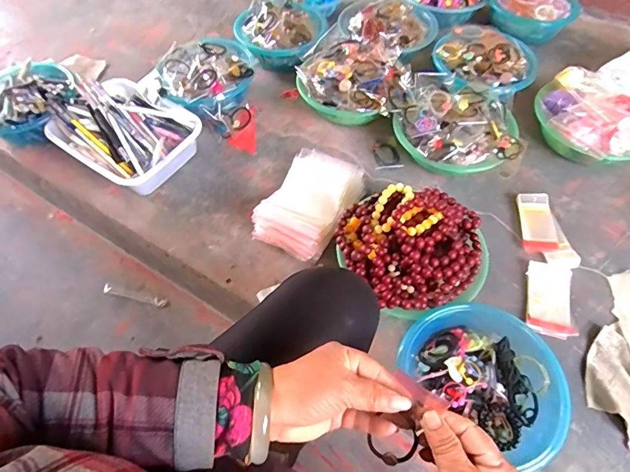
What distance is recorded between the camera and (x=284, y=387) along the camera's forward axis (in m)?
0.332

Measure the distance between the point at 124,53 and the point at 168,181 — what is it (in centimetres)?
48.4

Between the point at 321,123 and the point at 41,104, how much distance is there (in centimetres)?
58.0

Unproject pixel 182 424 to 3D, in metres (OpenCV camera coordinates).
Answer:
(-0.097, 0.138, 0.309)

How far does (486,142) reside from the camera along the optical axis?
81.6 centimetres

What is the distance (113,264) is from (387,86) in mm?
727

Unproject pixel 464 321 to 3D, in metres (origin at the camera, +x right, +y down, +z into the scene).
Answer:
(0.233, 0.134, 0.658)

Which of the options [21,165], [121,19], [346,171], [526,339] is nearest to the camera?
[526,339]

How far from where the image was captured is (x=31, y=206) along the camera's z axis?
1081mm

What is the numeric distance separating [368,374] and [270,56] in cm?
85.5

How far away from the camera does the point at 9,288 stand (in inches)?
38.03

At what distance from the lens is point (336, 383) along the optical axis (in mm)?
335

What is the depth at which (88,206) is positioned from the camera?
878mm

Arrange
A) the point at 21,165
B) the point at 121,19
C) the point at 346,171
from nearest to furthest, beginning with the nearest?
1. the point at 346,171
2. the point at 21,165
3. the point at 121,19

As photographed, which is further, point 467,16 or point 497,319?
point 467,16

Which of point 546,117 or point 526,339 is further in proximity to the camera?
point 546,117

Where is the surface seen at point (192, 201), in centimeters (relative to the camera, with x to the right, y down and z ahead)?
(-24.5, -7.0, 84.7)

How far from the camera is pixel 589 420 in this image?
619mm

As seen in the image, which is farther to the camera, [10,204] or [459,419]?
[10,204]

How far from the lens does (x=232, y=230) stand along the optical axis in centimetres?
80.8

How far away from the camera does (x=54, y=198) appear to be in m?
0.971

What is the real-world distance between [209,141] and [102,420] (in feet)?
2.325

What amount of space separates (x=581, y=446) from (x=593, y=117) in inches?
23.56
